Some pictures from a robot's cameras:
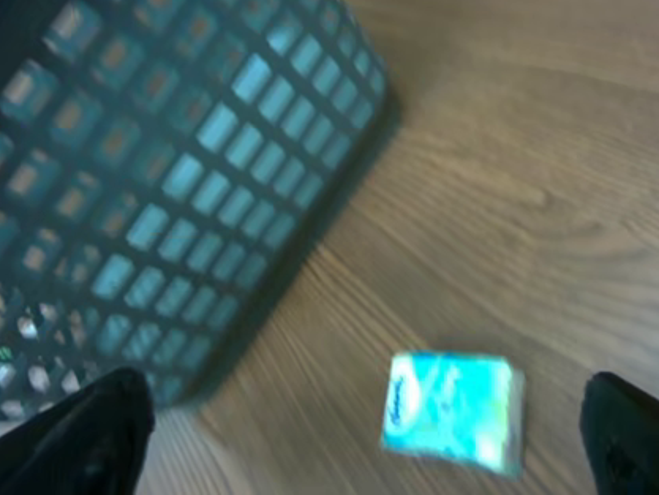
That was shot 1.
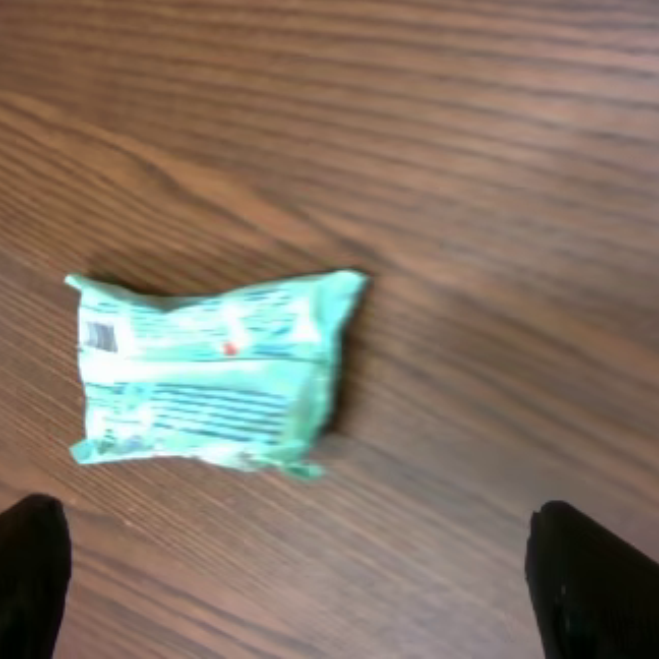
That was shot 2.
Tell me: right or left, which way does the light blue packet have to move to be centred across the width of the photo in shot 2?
right

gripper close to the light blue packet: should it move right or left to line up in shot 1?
right

